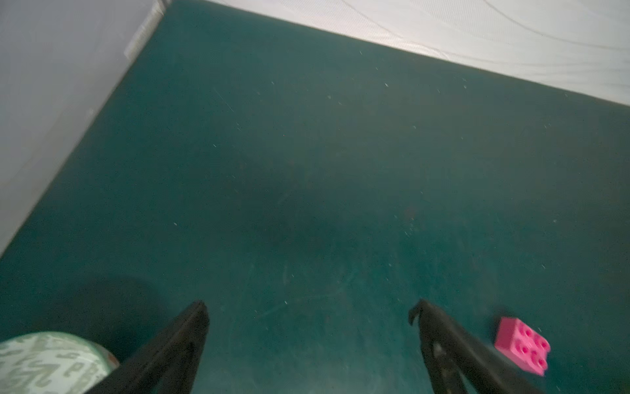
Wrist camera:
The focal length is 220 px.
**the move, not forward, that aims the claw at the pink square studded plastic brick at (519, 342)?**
202 mm to the right, 131 mm down

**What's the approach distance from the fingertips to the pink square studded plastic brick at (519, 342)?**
67 mm

